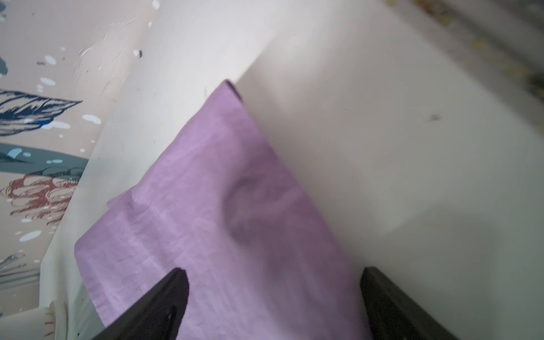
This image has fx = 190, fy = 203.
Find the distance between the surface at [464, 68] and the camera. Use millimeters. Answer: The surface at [464, 68] sits about 80 millimeters away.
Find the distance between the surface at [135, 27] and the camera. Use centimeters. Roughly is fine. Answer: 30 centimeters, roughly.
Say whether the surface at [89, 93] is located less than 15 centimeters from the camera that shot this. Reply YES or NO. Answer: NO
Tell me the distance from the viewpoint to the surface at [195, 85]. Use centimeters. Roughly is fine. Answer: Depth: 19 centimeters.
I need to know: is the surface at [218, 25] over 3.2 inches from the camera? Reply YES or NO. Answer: YES
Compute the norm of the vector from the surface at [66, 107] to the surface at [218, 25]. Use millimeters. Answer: About 394 millimeters, straight-line.
